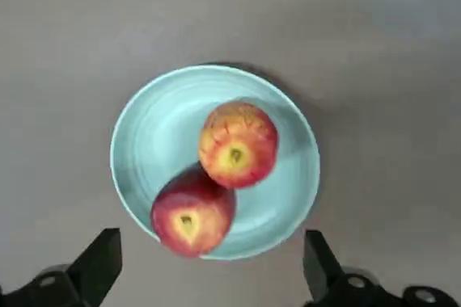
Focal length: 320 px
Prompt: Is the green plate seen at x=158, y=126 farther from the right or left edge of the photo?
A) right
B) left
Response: A)

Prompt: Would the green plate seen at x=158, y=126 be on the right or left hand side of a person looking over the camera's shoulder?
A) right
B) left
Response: B)

